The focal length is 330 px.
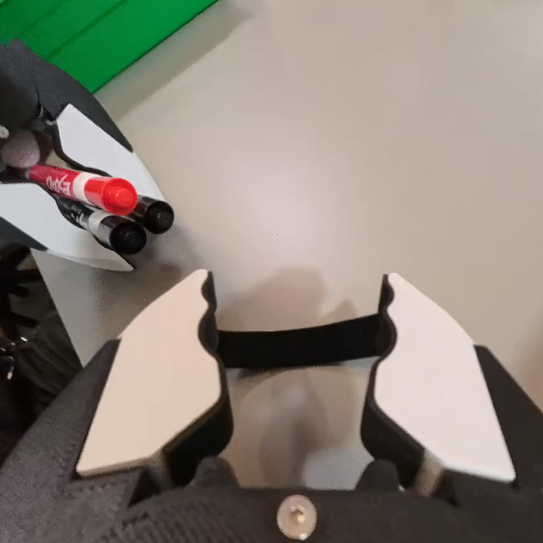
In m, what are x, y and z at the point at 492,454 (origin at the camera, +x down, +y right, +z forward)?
(0.036, 0.044, 0.058)

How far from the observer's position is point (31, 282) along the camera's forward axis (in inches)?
57.63

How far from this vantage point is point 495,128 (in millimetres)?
206

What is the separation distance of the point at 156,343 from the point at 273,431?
0.11 meters

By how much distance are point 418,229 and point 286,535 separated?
0.18 meters

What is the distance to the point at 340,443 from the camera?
0.507 ft

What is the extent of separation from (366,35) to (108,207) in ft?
0.90

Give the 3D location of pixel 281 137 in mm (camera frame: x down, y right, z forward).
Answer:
(-108, 11, 276)

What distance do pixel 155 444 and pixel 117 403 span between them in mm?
15

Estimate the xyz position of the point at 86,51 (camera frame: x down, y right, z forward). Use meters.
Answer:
(-0.243, -0.203, 0.403)

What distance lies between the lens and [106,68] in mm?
424

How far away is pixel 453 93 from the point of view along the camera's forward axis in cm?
23.3

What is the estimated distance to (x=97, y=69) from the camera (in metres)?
0.42

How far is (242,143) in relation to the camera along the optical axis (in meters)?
0.29

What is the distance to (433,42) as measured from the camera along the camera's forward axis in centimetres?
26.4

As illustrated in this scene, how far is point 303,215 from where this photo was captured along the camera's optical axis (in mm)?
230

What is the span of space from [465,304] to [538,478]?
0.12 m
